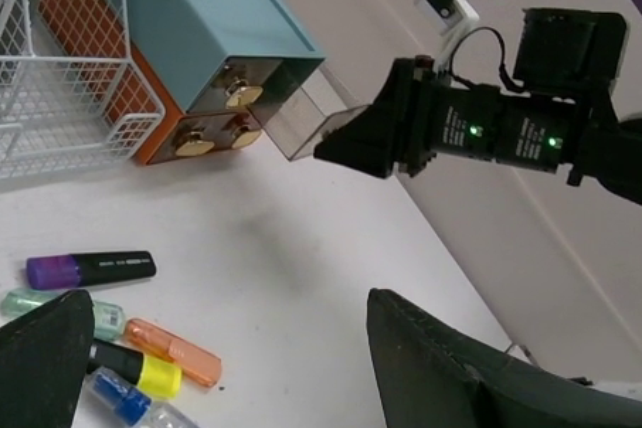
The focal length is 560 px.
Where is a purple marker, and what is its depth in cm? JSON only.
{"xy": [71, 271], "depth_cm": 40.4}
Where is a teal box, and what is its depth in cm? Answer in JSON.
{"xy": [220, 37], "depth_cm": 44.9}
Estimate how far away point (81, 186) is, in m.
0.48
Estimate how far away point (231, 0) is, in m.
0.51
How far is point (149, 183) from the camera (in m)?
0.53
